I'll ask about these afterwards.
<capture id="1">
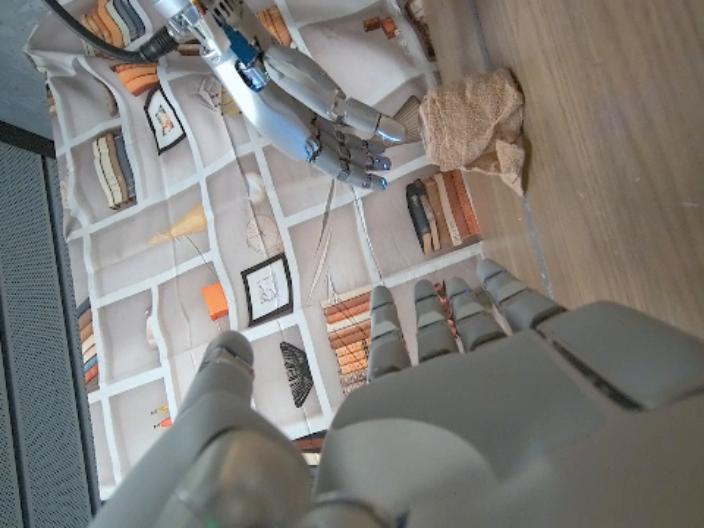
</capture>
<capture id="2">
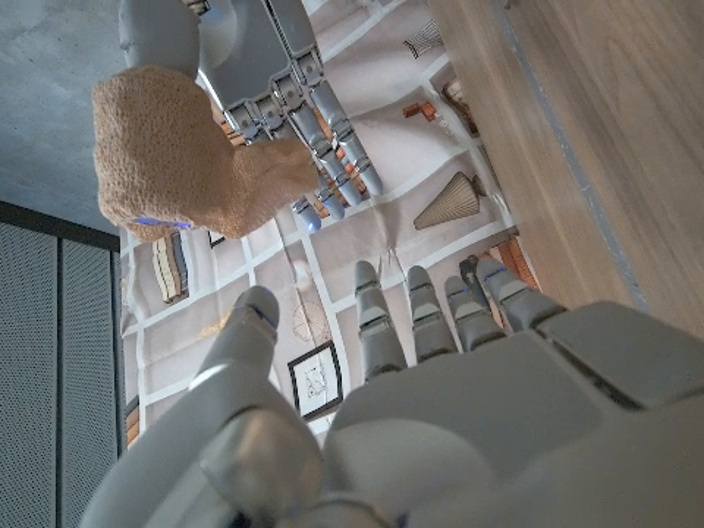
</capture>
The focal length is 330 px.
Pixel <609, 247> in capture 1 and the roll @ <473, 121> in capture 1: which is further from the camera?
The roll @ <473, 121> in capture 1.
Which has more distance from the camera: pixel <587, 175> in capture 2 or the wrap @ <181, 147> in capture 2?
Pixel <587, 175> in capture 2.
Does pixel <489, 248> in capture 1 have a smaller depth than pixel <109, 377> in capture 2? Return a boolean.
True
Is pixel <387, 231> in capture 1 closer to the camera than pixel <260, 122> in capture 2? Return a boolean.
False
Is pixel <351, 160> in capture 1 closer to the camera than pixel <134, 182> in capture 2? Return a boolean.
False
